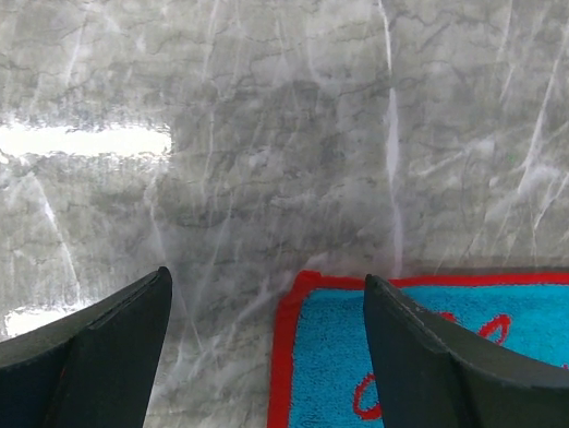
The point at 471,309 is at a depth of 176 millimetres.
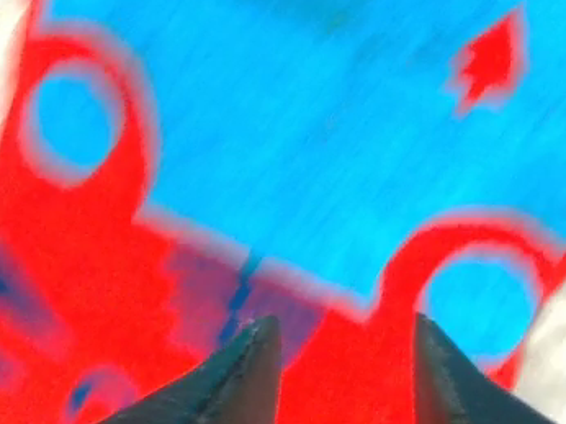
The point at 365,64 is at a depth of 254 millimetres.
